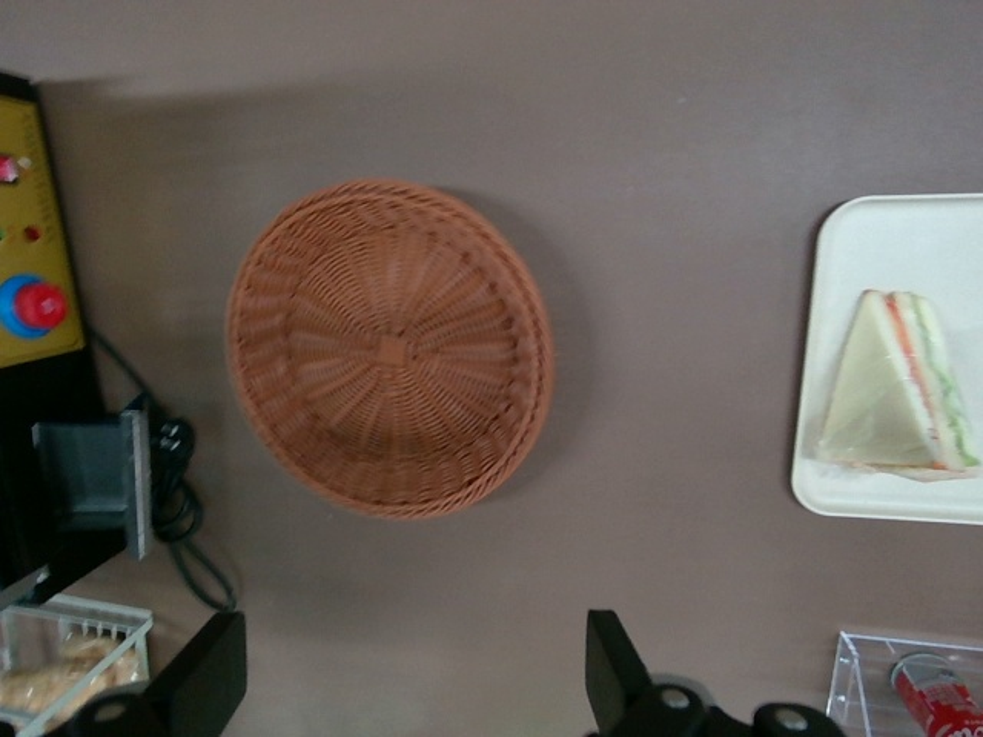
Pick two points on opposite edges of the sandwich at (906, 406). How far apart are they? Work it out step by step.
Physical size ≈ 14.0 cm
Edges: (894, 473), (927, 299)
Apparent size = √((927 − 894)² + (473 − 299)²) = 177 px
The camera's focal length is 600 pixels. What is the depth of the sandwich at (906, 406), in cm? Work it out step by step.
Distance = focal length × physical size / apparent size = 600 × 14.0 / 177 = 47.5 cm
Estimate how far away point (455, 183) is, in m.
0.511
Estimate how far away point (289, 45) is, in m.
0.509
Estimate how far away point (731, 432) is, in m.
0.518
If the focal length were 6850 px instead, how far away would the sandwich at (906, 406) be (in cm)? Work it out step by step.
Distance = focal length × physical size / apparent size = 6850 × 14.0 / 177 = 541.8 cm
